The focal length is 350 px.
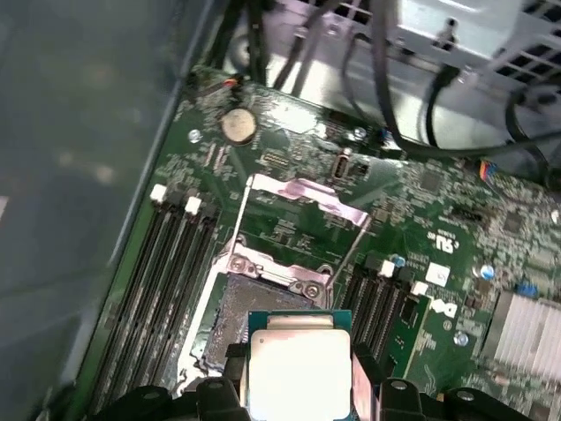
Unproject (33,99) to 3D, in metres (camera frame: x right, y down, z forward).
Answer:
(-0.074, -0.033, 0.103)

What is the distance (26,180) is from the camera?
11.2 centimetres

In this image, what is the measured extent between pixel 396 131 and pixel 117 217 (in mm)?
159

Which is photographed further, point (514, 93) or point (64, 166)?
point (514, 93)

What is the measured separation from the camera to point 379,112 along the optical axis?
23.0cm

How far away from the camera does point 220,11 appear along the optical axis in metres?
0.232

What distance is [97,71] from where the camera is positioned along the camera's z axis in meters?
0.130

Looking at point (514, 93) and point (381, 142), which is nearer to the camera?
point (381, 142)

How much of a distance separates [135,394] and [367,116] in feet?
0.656

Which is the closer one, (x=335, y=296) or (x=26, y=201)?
(x=26, y=201)

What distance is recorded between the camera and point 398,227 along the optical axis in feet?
0.707

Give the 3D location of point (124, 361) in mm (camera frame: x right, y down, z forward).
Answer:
(-92, 89, 204)

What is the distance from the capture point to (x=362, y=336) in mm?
207

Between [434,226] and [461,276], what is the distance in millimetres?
35

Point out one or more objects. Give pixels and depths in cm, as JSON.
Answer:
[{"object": "green motherboard", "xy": [439, 201], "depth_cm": 21.7}]

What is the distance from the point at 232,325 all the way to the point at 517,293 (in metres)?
0.173

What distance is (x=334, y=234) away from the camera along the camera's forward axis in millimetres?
214

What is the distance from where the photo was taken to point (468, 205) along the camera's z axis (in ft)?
0.715
